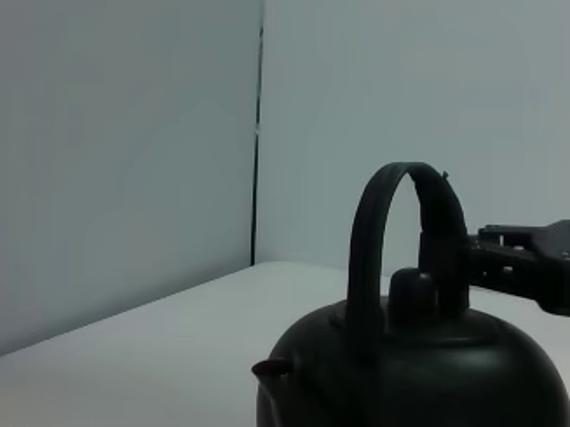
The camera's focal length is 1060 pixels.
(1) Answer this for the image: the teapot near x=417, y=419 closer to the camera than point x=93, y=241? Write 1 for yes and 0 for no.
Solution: 1
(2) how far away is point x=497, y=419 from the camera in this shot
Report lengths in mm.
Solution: 434mm
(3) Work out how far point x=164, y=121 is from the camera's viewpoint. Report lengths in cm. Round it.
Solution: 83cm
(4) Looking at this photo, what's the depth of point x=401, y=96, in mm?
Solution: 919mm
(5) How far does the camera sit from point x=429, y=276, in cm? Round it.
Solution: 47cm
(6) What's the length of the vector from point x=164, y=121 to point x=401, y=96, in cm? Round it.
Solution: 21cm
